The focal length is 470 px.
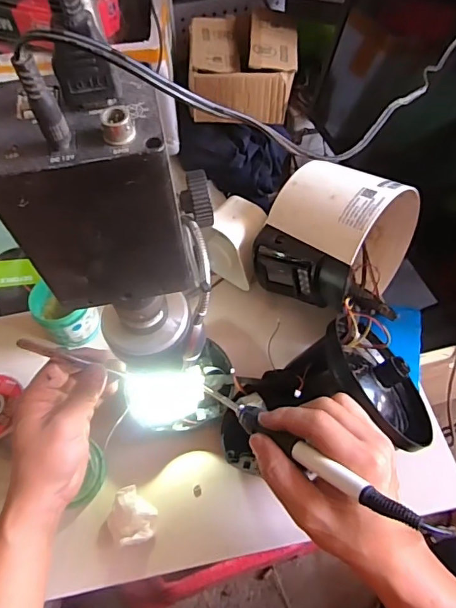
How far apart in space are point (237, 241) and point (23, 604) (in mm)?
357

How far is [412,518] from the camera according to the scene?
27.5cm

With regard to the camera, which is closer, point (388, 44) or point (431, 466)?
point (431, 466)

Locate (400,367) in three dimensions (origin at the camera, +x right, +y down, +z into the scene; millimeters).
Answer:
(149, 54, 410)

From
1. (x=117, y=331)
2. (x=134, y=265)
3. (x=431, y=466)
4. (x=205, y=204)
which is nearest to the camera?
(x=134, y=265)

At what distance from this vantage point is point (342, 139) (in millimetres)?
1026

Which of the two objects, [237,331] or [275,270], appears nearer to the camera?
[275,270]

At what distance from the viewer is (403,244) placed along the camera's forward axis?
519 mm

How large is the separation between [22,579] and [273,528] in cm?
21.2

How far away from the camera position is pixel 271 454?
33.5 centimetres

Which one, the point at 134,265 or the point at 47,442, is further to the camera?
the point at 47,442

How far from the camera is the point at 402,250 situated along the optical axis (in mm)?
521

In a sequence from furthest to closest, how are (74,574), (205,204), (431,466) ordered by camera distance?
(431,466), (74,574), (205,204)

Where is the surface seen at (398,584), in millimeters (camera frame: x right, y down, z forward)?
(114, 188, 322)

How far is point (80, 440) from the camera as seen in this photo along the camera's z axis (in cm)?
39.1

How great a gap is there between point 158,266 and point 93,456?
31.2 cm

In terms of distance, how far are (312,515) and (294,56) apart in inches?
33.09

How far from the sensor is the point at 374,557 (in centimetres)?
31.9

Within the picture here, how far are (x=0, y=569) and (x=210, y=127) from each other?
0.82m

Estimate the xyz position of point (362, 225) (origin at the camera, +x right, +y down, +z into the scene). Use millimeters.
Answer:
(120, -70, 418)

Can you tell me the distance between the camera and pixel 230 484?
0.46 m

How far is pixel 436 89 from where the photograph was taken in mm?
1083

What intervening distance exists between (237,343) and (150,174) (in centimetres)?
39.3
